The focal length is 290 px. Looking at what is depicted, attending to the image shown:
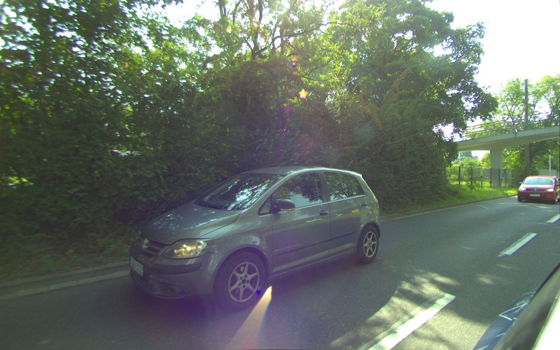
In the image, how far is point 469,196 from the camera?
15.6 metres

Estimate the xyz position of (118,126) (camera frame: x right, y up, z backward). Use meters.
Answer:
(-2.96, 0.81, -5.44)

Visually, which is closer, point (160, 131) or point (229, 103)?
point (160, 131)

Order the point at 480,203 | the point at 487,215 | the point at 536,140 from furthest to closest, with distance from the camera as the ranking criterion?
the point at 536,140 > the point at 480,203 > the point at 487,215

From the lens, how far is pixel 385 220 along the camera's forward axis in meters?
8.88

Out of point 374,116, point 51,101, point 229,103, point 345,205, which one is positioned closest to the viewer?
point 345,205

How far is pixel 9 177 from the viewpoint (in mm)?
4783

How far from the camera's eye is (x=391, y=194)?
10462 millimetres

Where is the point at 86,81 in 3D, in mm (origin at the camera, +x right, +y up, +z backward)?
(-3146, 1431, -4791)

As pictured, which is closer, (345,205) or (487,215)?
(345,205)

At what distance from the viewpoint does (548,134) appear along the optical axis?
25.3 m

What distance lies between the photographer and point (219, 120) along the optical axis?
6718mm

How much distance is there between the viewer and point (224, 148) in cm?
673

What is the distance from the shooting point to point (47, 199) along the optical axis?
445 centimetres

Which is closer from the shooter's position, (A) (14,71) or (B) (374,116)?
(A) (14,71)

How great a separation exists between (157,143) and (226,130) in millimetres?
1608

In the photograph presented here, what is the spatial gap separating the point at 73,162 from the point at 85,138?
51 cm

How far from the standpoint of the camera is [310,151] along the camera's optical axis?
771cm

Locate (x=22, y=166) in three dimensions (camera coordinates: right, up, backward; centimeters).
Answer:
(-373, 8, -425)

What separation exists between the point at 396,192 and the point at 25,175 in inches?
409

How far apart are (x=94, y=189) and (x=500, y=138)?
33305mm

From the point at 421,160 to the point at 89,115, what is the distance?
1191 cm

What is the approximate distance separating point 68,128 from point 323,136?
19.1ft
